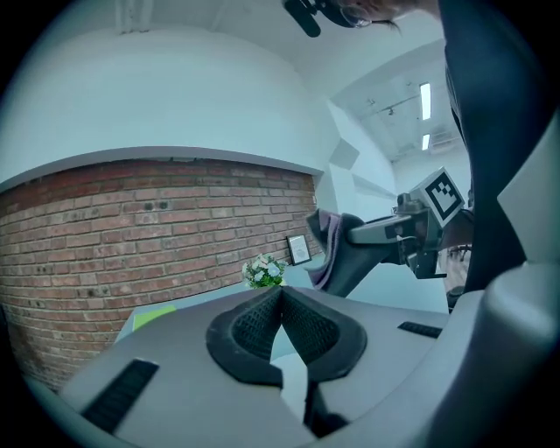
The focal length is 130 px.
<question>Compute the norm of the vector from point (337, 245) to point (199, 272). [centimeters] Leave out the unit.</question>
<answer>63.3</answer>
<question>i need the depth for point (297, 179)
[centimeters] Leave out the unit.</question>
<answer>101.9</answer>
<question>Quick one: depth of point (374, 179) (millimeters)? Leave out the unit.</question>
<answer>1940</answer>
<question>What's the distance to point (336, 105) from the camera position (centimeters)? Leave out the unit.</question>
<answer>100.5</answer>
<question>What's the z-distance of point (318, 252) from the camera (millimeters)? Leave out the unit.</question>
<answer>1060</answer>
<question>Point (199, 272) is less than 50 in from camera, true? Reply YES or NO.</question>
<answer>YES.</answer>
